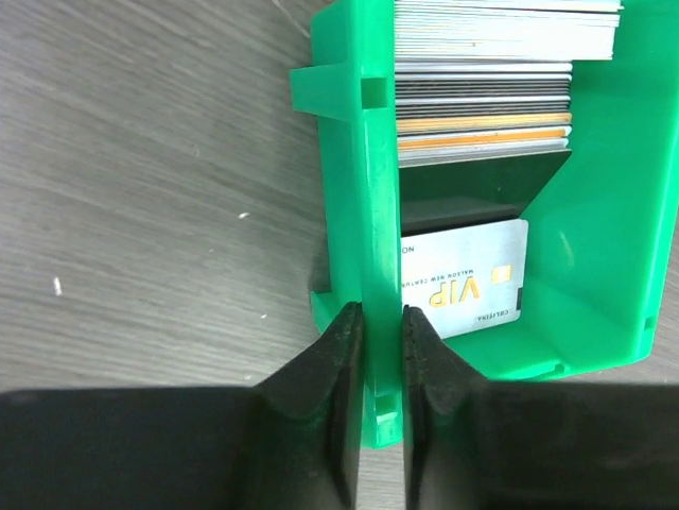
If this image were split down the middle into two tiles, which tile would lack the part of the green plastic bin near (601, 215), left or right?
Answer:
left
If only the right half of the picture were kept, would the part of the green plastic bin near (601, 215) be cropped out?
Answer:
no
